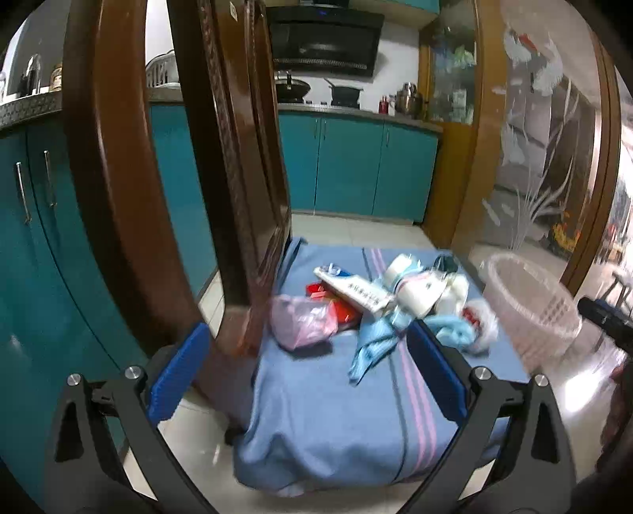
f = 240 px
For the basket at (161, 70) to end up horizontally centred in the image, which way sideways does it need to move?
right

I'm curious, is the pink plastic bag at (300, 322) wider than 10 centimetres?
no

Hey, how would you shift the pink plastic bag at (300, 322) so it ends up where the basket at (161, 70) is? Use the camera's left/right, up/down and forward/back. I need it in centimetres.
50.1 centimetres to the left; 72.6 centimetres up; 27.4 centimetres forward

